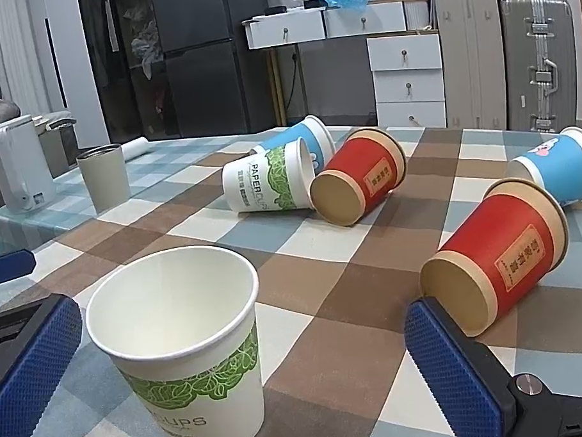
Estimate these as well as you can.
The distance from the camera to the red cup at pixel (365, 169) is 32.8 cm.
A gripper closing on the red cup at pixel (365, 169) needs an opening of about 5.9 cm.
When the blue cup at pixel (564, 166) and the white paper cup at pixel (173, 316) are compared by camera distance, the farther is the blue cup.
